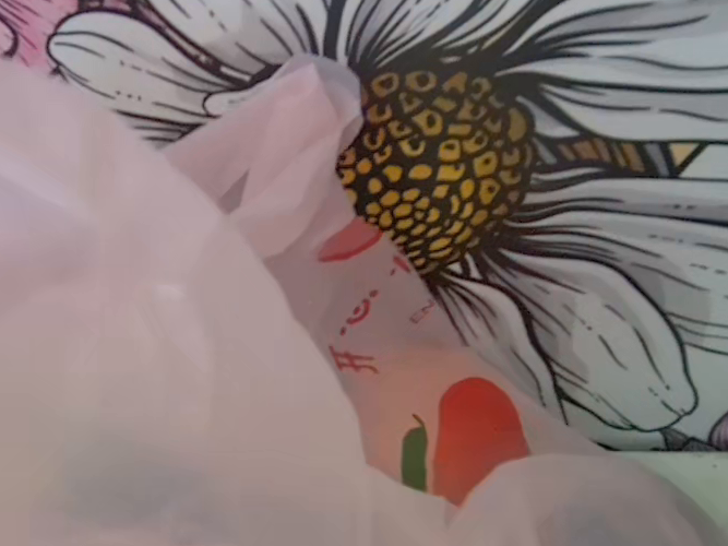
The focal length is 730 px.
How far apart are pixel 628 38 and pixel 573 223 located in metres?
0.057

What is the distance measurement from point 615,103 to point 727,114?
0.090ft

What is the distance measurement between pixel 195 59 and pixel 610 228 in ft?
0.458

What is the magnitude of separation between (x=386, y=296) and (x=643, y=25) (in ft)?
0.356

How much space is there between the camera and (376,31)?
228 mm

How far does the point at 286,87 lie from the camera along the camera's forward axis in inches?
9.38

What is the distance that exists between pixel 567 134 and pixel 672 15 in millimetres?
36

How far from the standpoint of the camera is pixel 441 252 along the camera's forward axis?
27.8 centimetres

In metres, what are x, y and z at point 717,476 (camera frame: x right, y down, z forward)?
(0.127, 0.074, 0.304)

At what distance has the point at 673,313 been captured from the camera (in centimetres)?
28.6

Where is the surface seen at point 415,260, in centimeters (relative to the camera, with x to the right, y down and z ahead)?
(1.6, -0.2, 28.3)

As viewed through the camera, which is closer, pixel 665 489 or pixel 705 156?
pixel 705 156

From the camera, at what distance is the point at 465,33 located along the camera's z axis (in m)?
0.226

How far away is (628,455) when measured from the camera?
31.9cm

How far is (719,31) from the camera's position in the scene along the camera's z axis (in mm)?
221

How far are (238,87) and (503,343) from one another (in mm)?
137

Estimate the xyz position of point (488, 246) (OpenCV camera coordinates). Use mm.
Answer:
(39, -5, 274)

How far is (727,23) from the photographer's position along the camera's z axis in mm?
220

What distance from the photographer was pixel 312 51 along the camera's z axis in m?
0.233
